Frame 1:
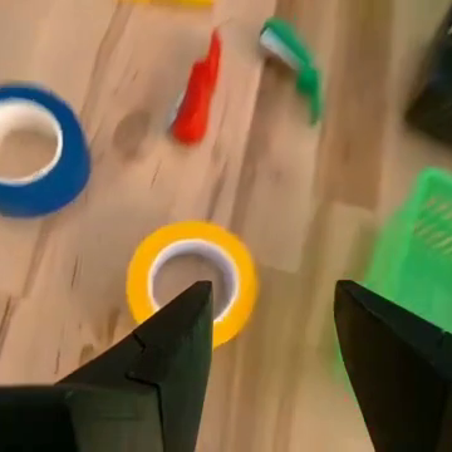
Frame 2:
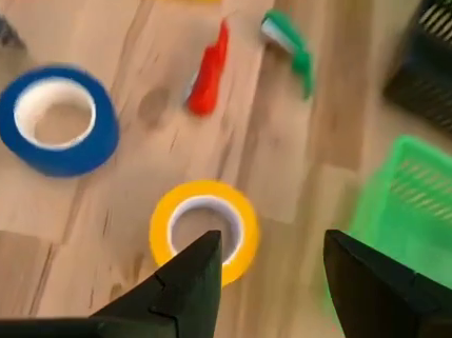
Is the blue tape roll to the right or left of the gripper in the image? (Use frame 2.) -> left
